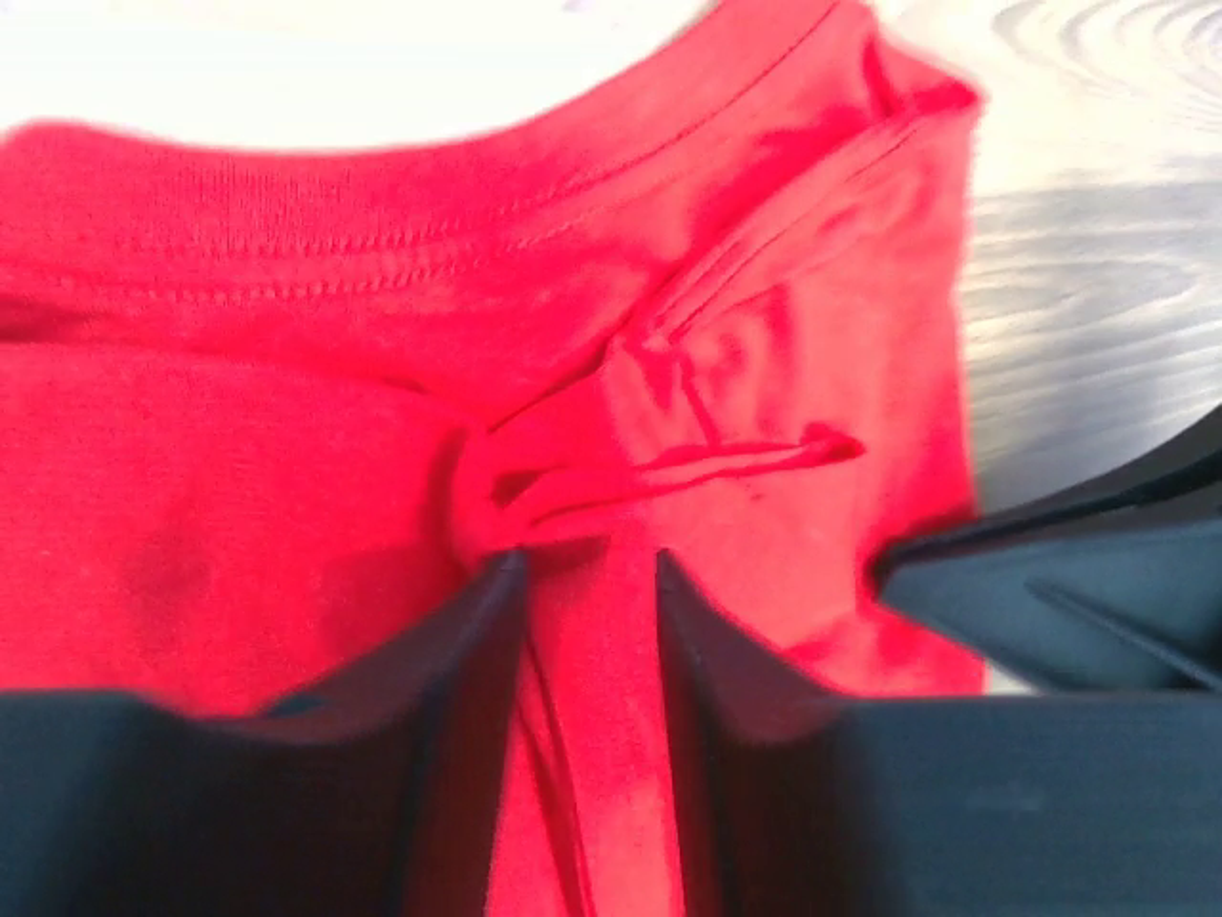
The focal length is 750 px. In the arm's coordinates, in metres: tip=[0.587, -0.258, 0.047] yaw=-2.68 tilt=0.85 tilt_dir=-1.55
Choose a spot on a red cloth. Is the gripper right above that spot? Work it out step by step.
Red cloth: pixel (600, 333)
Spot straight below the gripper: (575, 557)
Error right in the image ~ 0.008 m
Error up in the image ~ 0.045 m
Image right, in the arm's axes = (cos(yaw), sin(yaw)) = (cos(-2.68), sin(-2.68)) = (-0.895, -0.445)
Image up, in the arm's axes = (-sin(yaw), cos(yaw)) = (0.445, -0.895)
Move = error right * image right + error up * image up = 0.008 * (-0.895, -0.445) + 0.045 * (0.445, -0.895) = (0.013, -0.044) m
Goal = tip + move = (0.587, -0.258) + (0.013, -0.044) = (0.600, -0.302) m
Distance to move = sqrt(0.013**2 + (-0.044)**2) = 0.046 m
Lined up (within 0.02 m)? 0.046 >= 0.02, so no
